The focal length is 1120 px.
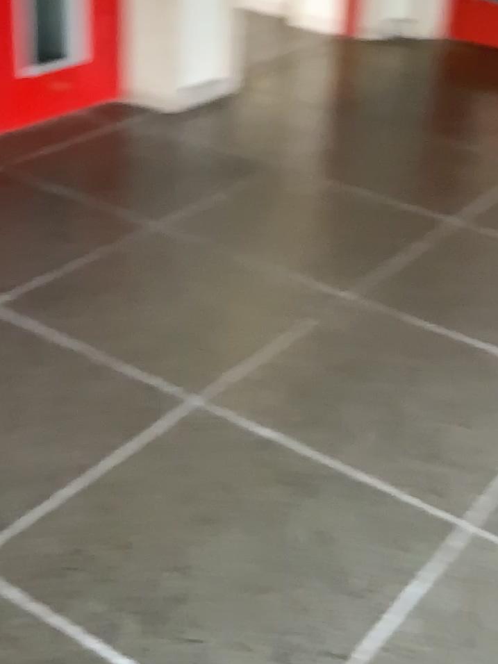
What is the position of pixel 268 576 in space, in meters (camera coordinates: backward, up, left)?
(-2.11, -0.45, -0.04)

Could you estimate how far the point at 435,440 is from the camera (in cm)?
251

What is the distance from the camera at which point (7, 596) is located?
2033 millimetres

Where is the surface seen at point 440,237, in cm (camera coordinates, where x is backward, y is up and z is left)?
(-344, 29, -59)

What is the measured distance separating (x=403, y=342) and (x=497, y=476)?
0.56 meters

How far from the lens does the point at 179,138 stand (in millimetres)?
4105

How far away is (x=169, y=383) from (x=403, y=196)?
4.65ft

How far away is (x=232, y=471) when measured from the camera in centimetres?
238

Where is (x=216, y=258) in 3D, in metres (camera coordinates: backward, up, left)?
(-3.23, 0.21, 0.09)

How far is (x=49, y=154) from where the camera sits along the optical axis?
3880 mm

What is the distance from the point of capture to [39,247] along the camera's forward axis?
323 centimetres

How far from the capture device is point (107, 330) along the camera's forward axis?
2836mm

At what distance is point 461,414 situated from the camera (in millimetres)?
2606

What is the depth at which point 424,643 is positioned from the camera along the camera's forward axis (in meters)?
1.99
